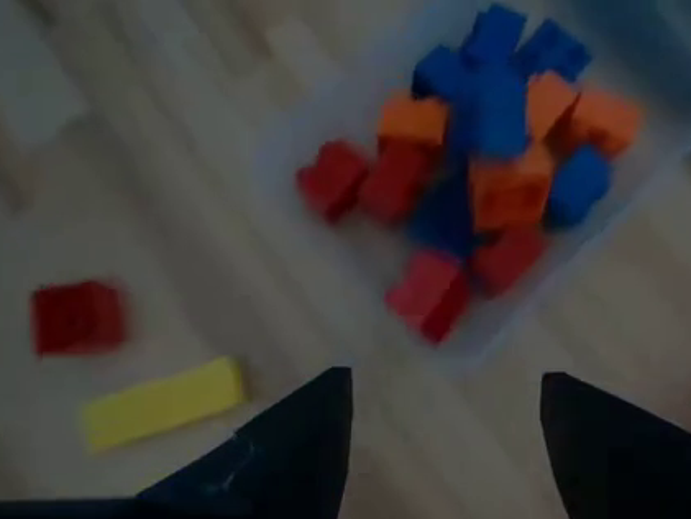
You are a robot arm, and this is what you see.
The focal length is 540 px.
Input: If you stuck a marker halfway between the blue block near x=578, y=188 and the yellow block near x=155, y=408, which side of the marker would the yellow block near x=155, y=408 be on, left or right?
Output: Left
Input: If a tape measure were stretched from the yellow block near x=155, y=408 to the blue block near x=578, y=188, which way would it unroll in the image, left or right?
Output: Right
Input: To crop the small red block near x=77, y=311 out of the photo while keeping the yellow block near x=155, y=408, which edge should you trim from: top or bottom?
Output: Top
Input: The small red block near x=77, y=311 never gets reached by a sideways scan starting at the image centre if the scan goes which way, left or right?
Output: Right
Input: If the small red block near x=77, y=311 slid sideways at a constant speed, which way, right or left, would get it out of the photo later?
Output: Right
